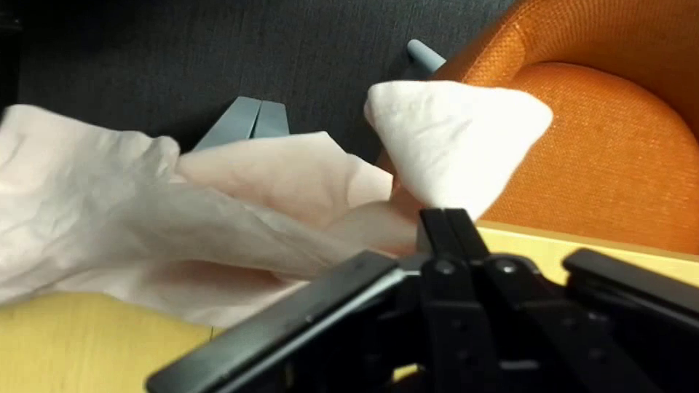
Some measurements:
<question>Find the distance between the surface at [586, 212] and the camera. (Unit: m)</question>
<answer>Somewhere near 0.774 metres.</answer>
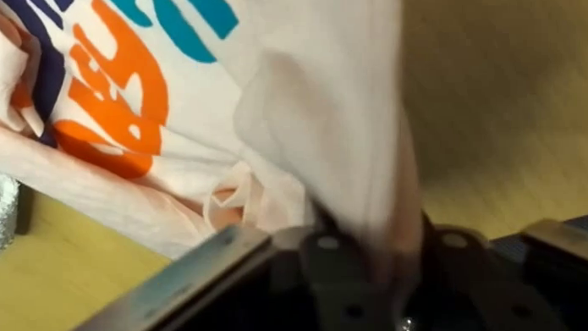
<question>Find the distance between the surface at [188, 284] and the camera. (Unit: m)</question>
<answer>Somewhere near 0.111 metres.</answer>
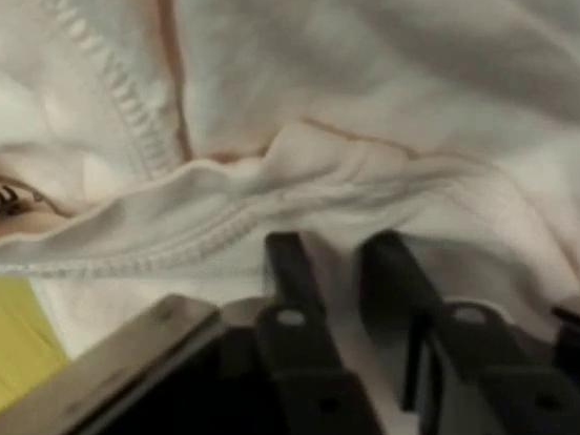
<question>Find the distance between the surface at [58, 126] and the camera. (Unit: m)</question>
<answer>Somewhere near 0.153 metres.</answer>
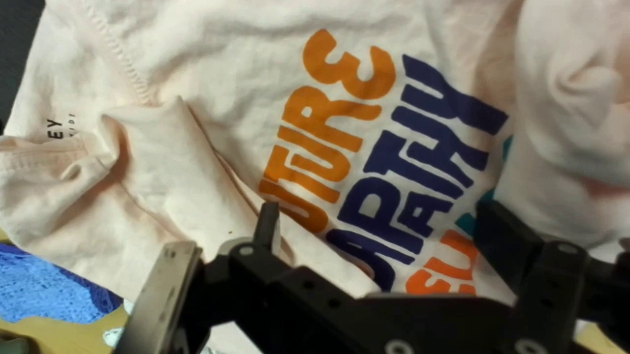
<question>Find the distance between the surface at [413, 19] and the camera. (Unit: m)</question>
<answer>Somewhere near 0.141 metres.</answer>
